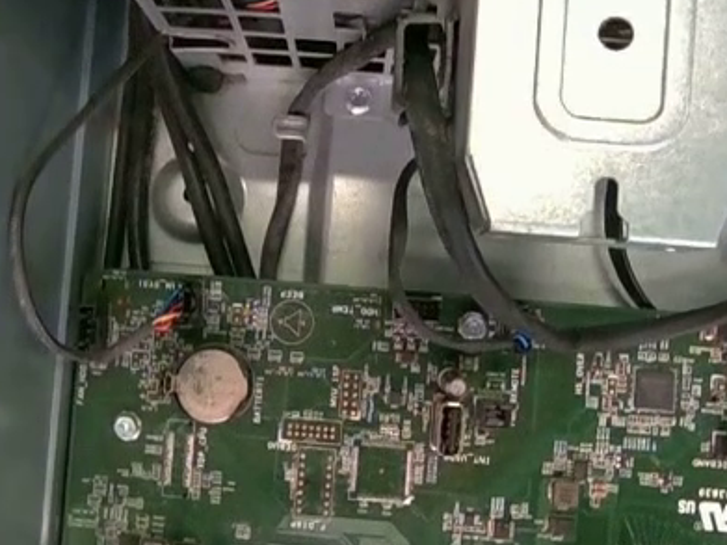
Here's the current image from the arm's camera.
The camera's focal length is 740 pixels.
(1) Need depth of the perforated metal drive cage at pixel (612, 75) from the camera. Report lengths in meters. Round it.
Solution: 0.13 meters
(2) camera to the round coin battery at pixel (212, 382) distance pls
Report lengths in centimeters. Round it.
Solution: 20 centimeters
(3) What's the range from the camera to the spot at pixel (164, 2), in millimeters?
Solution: 174 millimeters
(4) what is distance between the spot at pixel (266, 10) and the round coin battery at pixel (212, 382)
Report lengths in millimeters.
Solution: 97 millimeters
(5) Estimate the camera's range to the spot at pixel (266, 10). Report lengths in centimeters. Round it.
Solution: 18 centimeters
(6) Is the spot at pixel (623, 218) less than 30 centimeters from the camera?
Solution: yep
